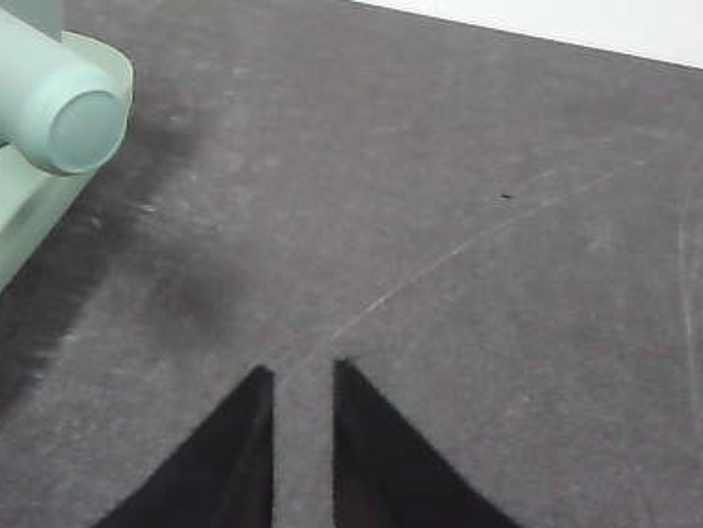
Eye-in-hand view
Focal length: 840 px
**Question:** What is the depth value of the surface at x=140, y=471? No need to be exact. Tell me briefly.
**Answer:** About 0.27 metres.

**Question:** Of the surface at x=316, y=413 and the surface at x=73, y=239, which has the smaller depth? Answer in a sentence.
**Answer:** The surface at x=316, y=413 is closer.

**Question:** From the camera, how far is the surface at x=129, y=430? No need to be exact. Tell me briefly.
**Answer:** Roughly 0.28 metres from the viewpoint.

**Question:** The surface at x=347, y=49 and the surface at x=191, y=389: which is further from the camera? Answer in a sentence.
**Answer:** The surface at x=347, y=49 is farther.

